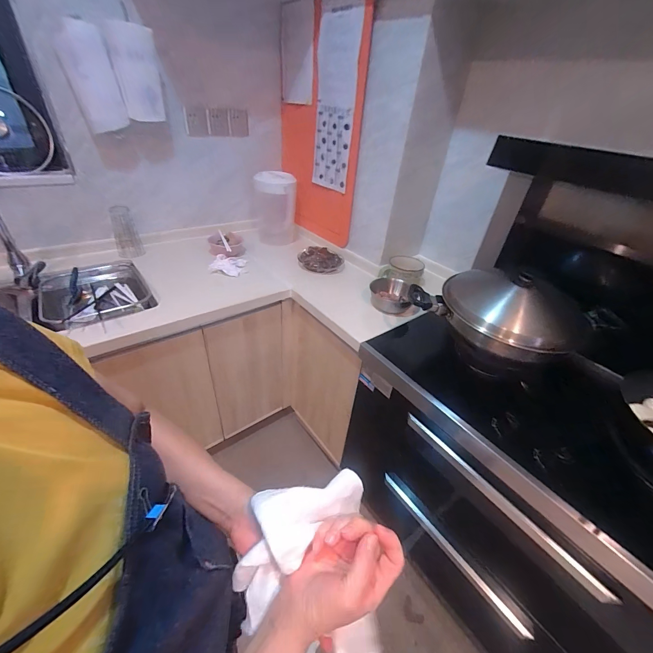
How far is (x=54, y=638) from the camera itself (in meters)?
0.167

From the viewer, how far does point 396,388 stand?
860 mm

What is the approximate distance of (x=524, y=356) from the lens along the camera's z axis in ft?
2.318

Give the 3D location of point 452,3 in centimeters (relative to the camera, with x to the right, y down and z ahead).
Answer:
(32.0, -82.2, 78.4)

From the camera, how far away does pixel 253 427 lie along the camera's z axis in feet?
5.072

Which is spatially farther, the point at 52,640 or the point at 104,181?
the point at 104,181

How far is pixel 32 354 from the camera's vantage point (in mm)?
213

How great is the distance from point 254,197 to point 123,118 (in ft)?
1.740

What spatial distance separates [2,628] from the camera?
150 millimetres

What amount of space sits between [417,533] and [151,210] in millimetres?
1748

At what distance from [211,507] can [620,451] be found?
34.45 inches

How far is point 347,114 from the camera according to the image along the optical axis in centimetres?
110.2

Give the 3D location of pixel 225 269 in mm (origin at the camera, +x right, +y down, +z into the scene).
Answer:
(-393, -222, 1201)

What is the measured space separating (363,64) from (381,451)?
160.6cm

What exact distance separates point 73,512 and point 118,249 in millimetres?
1340

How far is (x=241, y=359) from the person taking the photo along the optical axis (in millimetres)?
1250

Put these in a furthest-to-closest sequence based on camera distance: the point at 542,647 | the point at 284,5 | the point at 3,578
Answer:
the point at 284,5, the point at 542,647, the point at 3,578

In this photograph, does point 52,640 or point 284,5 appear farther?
point 284,5

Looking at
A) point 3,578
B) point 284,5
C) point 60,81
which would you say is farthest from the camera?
point 284,5

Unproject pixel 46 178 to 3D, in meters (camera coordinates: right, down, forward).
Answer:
(-1.026, -0.543, 1.129)

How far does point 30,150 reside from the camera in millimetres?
1145

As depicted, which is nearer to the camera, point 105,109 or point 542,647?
point 542,647

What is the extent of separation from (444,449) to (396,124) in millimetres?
1029
